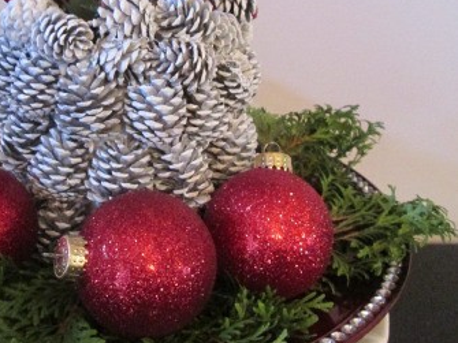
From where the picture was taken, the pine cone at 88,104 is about 0.648 m away.
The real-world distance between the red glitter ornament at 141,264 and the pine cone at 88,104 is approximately 0.098 m.
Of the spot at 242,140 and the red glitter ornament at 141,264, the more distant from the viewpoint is the spot at 242,140.
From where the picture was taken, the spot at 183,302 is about 0.606 m away.
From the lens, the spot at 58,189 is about 0.678 m away.
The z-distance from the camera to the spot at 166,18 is 0.654 m.
